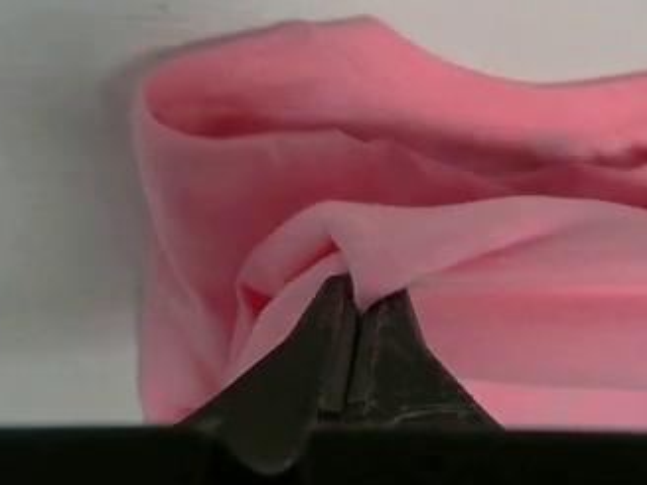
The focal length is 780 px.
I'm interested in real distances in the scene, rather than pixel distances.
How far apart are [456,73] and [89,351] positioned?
14.1 cm

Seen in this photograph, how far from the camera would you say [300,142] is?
0.718 feet

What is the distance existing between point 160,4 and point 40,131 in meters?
0.046

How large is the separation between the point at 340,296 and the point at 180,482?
0.307ft

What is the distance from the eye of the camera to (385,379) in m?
0.094

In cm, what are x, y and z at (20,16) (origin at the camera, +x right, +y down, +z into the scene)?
(-7.3, -5.5, 19.1)

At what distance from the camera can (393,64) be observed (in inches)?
8.72

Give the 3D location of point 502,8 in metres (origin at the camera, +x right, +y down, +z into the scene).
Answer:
(0.053, -0.070, 0.225)

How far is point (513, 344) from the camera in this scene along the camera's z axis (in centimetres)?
18.6

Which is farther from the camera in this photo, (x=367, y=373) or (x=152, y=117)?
(x=152, y=117)

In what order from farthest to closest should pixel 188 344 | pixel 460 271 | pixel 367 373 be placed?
pixel 188 344 > pixel 460 271 > pixel 367 373

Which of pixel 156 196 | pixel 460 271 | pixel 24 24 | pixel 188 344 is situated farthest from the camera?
pixel 188 344

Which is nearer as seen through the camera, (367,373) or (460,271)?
(367,373)

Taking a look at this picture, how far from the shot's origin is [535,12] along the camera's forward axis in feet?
0.753

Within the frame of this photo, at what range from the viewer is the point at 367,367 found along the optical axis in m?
0.099

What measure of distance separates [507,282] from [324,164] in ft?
0.237

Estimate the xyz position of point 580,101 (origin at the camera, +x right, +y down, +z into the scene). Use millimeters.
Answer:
(85, -47, 248)

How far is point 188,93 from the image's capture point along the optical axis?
20.7 cm

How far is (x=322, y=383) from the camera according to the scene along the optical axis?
9.3cm

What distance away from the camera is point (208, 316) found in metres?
0.234

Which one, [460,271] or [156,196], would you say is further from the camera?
[156,196]

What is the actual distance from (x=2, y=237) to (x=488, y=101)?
146 mm
